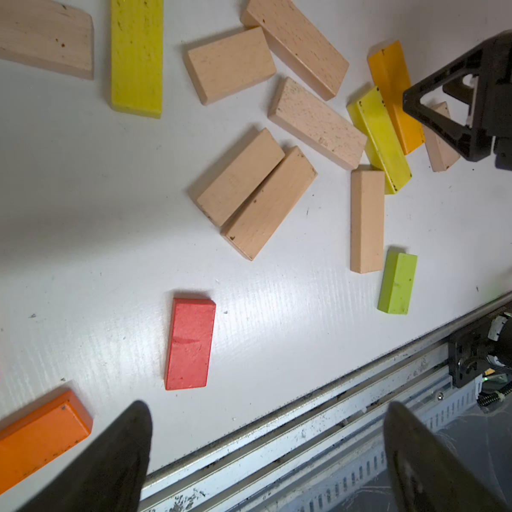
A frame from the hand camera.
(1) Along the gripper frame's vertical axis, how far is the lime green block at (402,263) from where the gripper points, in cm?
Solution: down 5.0 centimetres
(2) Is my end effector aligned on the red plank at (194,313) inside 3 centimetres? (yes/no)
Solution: no
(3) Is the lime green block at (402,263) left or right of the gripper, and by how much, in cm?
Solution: right 13.6 centimetres
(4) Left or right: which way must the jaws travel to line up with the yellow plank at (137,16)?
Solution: left
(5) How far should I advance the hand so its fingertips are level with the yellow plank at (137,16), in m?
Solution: approx. 0.147 metres
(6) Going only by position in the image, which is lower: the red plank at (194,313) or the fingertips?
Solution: the fingertips
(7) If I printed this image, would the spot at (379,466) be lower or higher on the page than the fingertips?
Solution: lower
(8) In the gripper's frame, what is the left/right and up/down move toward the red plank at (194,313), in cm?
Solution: left 5.2 centimetres, then down 3.8 centimetres
